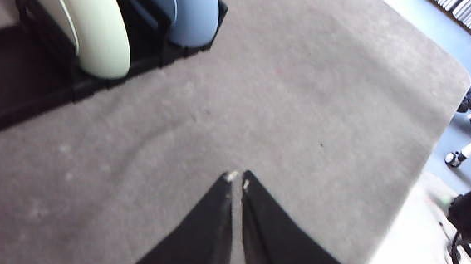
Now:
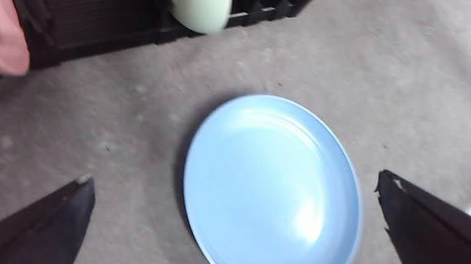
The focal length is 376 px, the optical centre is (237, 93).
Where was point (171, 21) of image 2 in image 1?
[82, 75]
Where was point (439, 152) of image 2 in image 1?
[372, 138]
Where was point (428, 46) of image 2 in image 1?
[337, 50]
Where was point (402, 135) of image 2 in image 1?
[335, 131]
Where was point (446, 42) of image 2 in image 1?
[352, 43]
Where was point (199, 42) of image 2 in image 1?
[119, 91]
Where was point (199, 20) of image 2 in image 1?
[105, 65]
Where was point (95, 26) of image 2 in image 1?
[5, 99]
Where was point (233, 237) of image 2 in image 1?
out of view
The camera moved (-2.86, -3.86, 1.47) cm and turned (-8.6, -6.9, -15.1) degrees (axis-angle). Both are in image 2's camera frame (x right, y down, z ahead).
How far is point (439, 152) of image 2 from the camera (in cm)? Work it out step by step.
Match in image 1: (372, 138)
Lens distortion: small
Without the rotation = (372, 138) rotated by (8.6, 6.9, 15.1) degrees = (413, 124)
Parallax in y = 124 - 152 = -28 px
Pixels from centre = 124 - 93 = 31 px
Depth = (focal length × move down - pixels from centre × move ahead) / parallax = (376 × (-3.86) - 31 × 1.47) / (-28) = (-1451.36 - 45.57) / (-28) = -1496.93 / (-28) = 53.5 cm
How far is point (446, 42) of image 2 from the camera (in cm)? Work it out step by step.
Match in image 1: (352, 43)
Lens distortion: small
Without the rotation = (352, 43) rotated by (8.6, 6.9, 15.1) degrees = (425, 22)
Parallax in x = 425 - 446 = -21 px
Pixels from centre = 425 - 237 = 188 px
Depth = (focal length × move right - pixels from centre × move ahead) / parallax = (376 × (-2.86) - 188 × 1.47) / (-21) = (-1075.36 - 276.36) / (-21) = -1351.72 / (-21) = 64.4 cm
